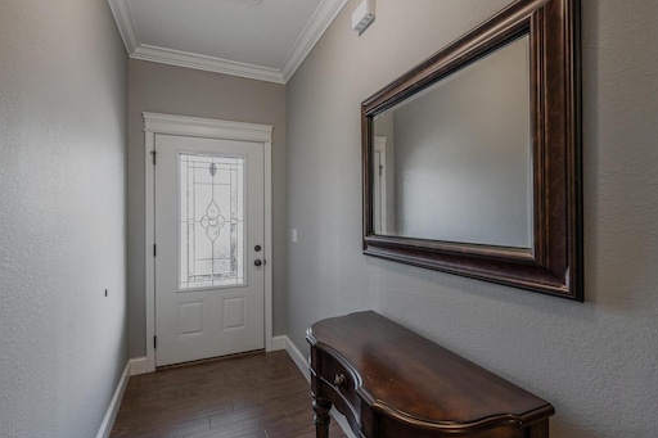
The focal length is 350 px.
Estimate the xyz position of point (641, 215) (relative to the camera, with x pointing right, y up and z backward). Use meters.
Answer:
(0.67, 0.01, -0.71)

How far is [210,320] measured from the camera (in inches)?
130

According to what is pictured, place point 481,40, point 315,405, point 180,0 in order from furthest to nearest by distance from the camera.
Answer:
1. point 180,0
2. point 315,405
3. point 481,40

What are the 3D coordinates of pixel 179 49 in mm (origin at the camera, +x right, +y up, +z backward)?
(-1220, 1401, -3047)

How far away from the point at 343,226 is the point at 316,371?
0.96m

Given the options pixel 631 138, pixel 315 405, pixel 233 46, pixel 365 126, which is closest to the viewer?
pixel 631 138

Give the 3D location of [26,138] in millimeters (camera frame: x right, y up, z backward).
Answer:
(-952, 256, -1209)

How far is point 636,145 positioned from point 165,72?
3.37 m

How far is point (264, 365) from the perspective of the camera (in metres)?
3.14

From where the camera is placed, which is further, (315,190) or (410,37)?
(315,190)

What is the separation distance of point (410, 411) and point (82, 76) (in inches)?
79.2

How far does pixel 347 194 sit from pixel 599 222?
56.8 inches

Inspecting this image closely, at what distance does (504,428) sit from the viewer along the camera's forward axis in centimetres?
81

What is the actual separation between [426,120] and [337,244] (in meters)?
1.09

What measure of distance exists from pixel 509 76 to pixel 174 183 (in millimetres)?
2846

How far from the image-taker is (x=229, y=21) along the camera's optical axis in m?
2.58

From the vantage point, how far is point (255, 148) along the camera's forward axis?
3.40 metres

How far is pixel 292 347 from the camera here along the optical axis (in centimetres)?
327

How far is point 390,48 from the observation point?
1.67 metres

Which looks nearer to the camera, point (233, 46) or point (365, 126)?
point (365, 126)

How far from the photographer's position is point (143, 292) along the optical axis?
10.2 feet

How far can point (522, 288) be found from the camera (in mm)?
955

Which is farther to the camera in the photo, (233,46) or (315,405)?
(233,46)
